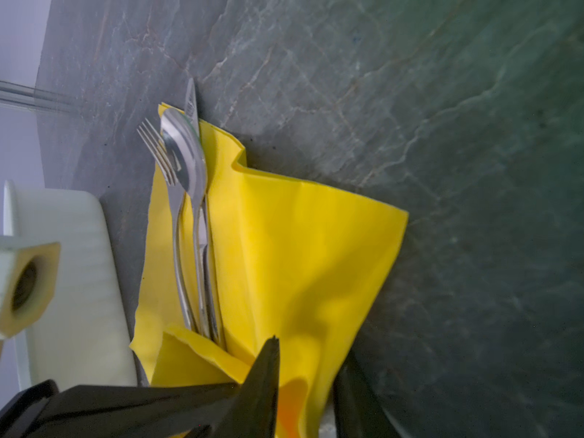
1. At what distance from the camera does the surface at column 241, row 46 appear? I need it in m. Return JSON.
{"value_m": 0.121}
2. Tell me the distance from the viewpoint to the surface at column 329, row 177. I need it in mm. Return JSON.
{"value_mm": 94}
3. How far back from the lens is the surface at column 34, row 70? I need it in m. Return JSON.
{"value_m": 0.515}
